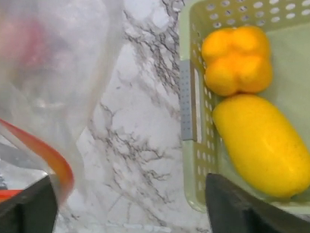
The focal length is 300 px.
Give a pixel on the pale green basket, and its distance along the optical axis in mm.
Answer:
(194,111), 284 mm

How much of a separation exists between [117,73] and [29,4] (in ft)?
0.64

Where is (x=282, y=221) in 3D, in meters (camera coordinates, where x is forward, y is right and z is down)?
(0.083, 0.036, 0.030)

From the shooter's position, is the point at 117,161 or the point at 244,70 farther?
the point at 117,161

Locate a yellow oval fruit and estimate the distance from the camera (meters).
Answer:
[262,145], 0.267 meters

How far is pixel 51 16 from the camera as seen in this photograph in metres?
0.48

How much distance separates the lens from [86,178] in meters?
0.40

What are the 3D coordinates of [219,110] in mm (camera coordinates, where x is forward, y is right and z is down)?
(308, 65, -6)

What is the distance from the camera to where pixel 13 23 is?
1.512 ft

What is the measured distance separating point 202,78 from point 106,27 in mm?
213

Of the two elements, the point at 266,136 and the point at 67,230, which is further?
the point at 67,230

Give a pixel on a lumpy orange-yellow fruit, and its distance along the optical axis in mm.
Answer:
(237, 59), 273 mm

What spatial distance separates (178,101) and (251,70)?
0.12 m

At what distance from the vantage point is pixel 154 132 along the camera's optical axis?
1.246ft

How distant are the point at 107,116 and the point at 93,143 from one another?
0.141 ft

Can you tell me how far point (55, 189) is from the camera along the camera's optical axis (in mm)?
135

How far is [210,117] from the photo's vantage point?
0.32m

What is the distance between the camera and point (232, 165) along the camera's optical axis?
1.060 feet

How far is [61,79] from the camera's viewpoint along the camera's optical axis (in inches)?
17.58

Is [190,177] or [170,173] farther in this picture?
[170,173]
